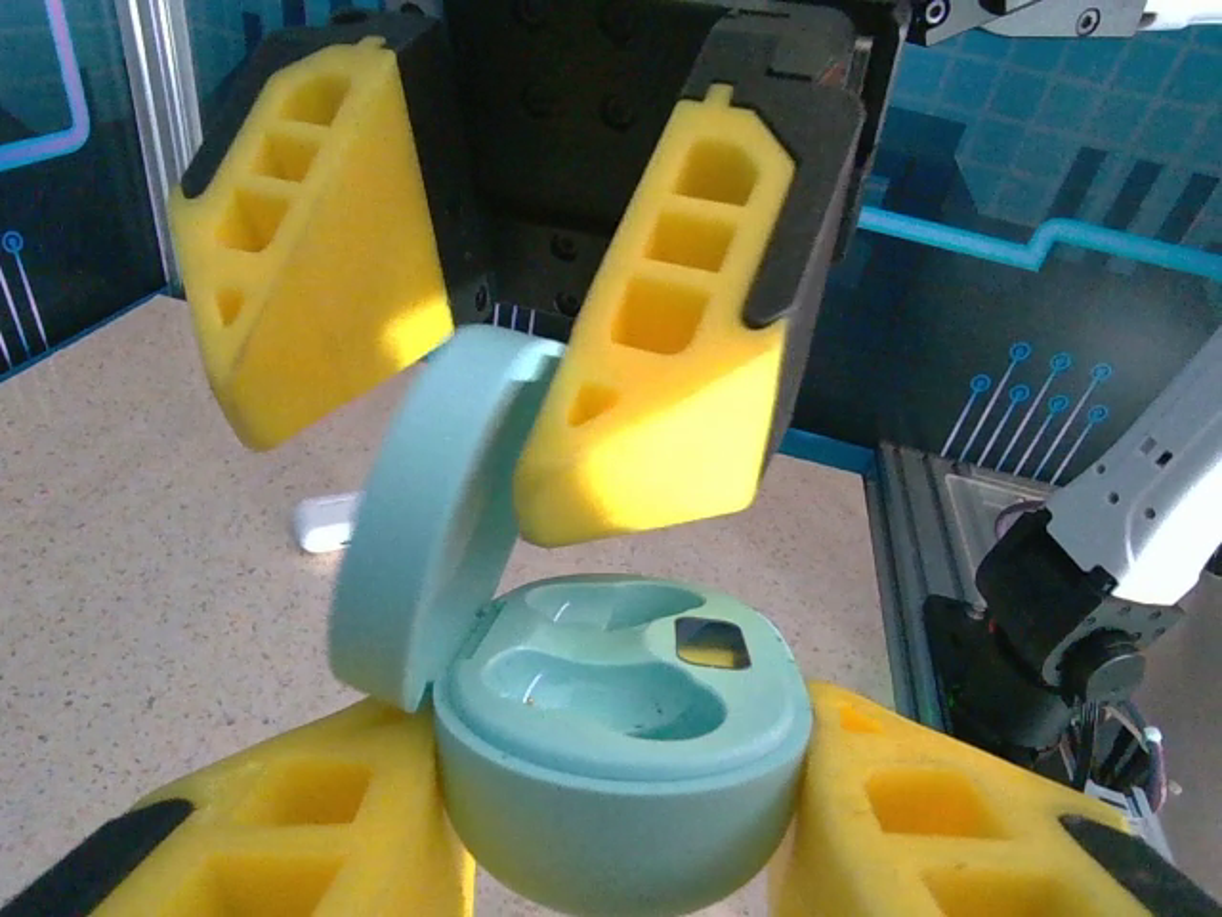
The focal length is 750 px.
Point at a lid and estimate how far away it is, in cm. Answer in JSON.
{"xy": [434, 535], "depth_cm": 6.8}
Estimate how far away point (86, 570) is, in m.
0.45
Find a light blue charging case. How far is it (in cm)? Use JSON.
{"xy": [617, 774], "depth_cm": 6.1}
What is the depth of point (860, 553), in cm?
59.3
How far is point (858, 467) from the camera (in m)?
0.73
